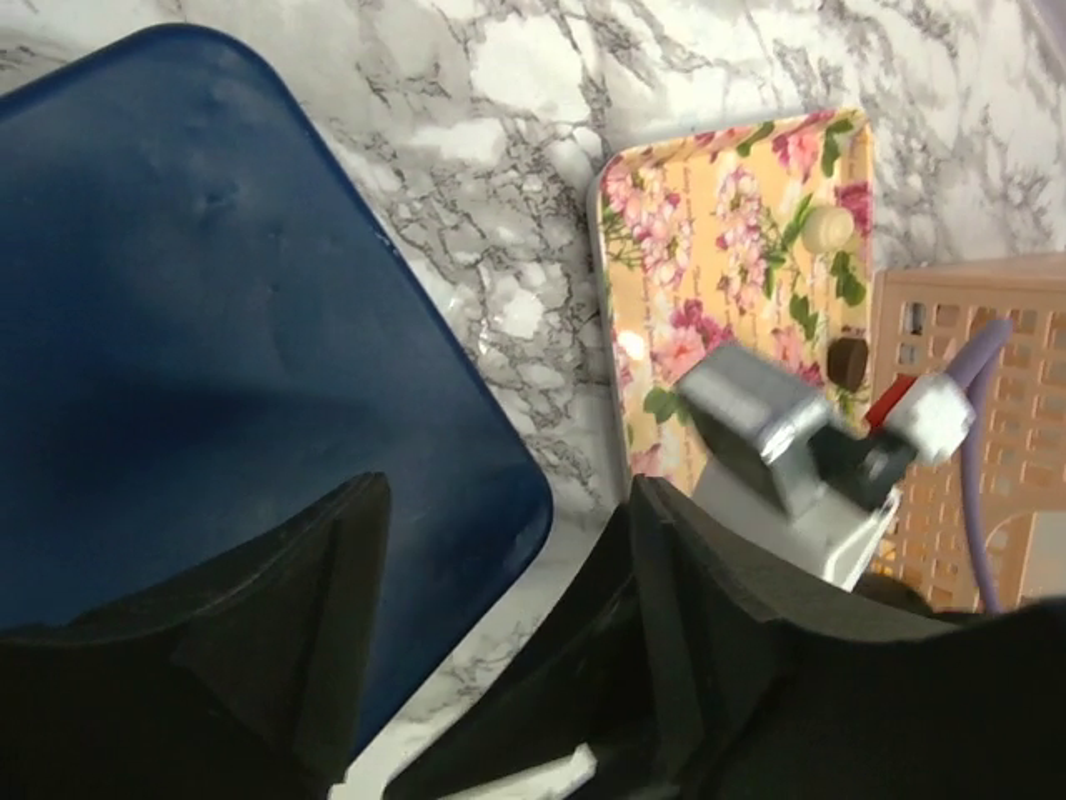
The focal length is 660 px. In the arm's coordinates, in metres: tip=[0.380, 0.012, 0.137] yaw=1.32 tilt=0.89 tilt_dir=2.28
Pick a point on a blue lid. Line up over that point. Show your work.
Blue lid: pixel (224, 345)
Where the gripper would land: (407, 443)
Offset right in the image ~ -0.048 m
Offset up in the image ~ 0.032 m
Image right, in the arm's axes = (cos(yaw), sin(yaw)) = (cos(1.32), sin(1.32)) = (0.248, 0.969)
Image up, in the arm's axes = (-sin(yaw), cos(yaw)) = (-0.969, 0.248)
Move = offset right * image right + offset up * image up = -0.048 * (0.248, 0.969) + 0.032 * (-0.969, 0.248) = (-0.043, -0.039) m
Target = tip + move = (0.380, 0.012) + (-0.043, -0.039) = (0.337, -0.027) m
Length of the move = sqrt((-0.043)**2 + (-0.039)**2) = 0.058 m
Lined up before the move (within 0.02 m)? 0.058 >= 0.02, so no
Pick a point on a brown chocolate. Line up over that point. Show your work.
Brown chocolate: pixel (850, 354)
Where the gripper would land: (407, 443)
Offset right in the image ~ 0.320 m
Offset up in the image ~ 0.004 m
Image right, in the arm's axes = (cos(yaw), sin(yaw)) = (cos(1.32), sin(1.32)) = (0.248, 0.969)
Image up, in the arm's axes = (-sin(yaw), cos(yaw)) = (-0.969, 0.248)
Move = offset right * image right + offset up * image up = 0.320 * (0.248, 0.969) + 0.004 * (-0.969, 0.248) = (0.075, 0.311) m
Target = tip + move = (0.380, 0.012) + (0.075, 0.311) = (0.455, 0.323) m
Length of the move = sqrt(0.075**2 + 0.311**2) = 0.320 m
Lined up before the move (within 0.02 m)? 0.320 >= 0.02, so no
